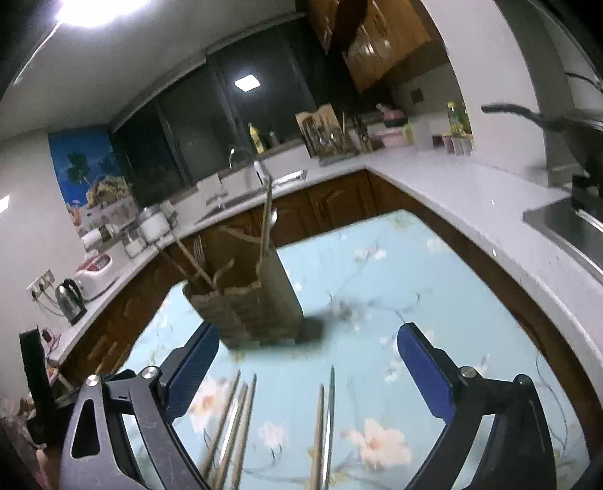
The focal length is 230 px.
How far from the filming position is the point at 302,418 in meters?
0.223

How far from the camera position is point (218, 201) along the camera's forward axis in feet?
6.057

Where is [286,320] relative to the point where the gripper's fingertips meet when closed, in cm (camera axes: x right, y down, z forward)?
(-2.9, 5.0, 19.0)

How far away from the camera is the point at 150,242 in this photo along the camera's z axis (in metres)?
1.655

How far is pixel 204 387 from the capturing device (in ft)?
1.001

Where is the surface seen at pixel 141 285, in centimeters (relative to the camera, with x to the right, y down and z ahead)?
(-100.9, 16.2, 116.0)

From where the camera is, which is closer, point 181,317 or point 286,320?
point 286,320

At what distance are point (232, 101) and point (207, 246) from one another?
1.907 metres

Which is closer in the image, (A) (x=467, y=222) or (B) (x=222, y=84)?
(A) (x=467, y=222)

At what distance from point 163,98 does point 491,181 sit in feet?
8.438

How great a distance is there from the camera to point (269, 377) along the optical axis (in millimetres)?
293

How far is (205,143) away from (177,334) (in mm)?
1896

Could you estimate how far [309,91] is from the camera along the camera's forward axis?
5.080 ft

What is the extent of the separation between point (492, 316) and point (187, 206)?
220.1cm

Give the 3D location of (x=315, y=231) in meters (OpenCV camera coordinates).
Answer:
(0.053, -0.164, 1.383)

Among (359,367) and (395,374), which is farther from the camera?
(359,367)

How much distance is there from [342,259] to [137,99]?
2.584m

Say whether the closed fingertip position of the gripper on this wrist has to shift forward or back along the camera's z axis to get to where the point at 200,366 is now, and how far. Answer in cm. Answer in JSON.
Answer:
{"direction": "back", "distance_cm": 4.1}

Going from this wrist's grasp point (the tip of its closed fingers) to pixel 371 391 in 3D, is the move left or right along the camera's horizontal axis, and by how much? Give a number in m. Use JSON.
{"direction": "right", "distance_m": 0.073}

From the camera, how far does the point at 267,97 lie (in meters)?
1.593

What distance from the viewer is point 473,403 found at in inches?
1.85

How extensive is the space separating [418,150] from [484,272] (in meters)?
0.957

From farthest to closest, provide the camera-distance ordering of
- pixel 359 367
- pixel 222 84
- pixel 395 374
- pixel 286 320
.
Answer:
pixel 222 84, pixel 286 320, pixel 359 367, pixel 395 374

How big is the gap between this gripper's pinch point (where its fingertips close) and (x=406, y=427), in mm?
170

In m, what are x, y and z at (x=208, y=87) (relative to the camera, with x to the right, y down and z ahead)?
(-0.887, -1.547, 1.536)

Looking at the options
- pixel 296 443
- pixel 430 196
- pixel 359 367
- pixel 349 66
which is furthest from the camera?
pixel 349 66

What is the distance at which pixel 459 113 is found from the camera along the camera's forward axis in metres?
0.755
